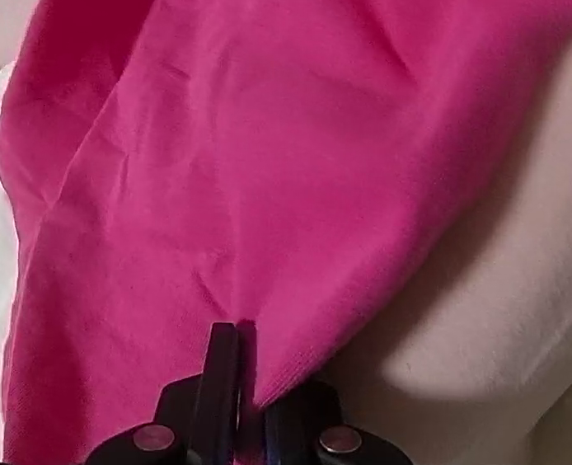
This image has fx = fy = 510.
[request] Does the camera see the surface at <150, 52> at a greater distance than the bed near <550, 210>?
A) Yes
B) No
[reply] A) Yes
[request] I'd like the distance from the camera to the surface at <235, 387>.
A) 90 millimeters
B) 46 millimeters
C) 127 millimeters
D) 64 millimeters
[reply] A) 90 millimeters
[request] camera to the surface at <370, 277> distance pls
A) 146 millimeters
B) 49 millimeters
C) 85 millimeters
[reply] C) 85 millimeters
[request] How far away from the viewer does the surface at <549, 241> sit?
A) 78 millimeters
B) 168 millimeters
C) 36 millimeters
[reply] A) 78 millimeters
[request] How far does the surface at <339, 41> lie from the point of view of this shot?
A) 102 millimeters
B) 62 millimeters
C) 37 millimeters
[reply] A) 102 millimeters
